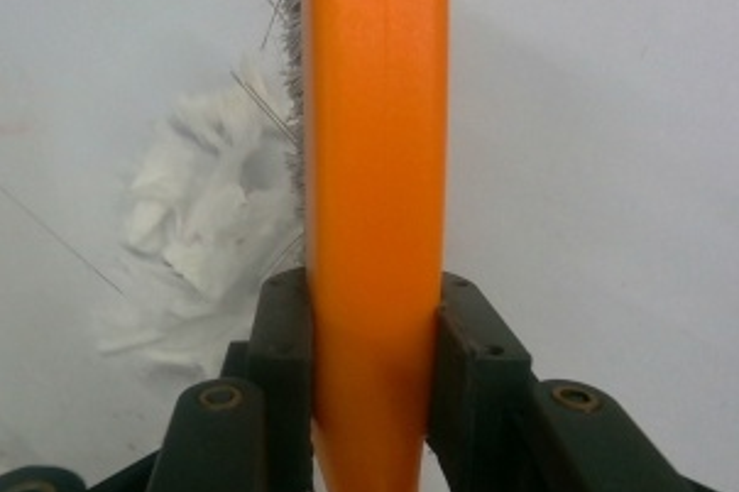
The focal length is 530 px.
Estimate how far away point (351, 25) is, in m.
0.081
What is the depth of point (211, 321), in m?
0.186
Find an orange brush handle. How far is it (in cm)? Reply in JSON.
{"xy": [373, 33], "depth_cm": 8.1}
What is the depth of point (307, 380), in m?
0.077
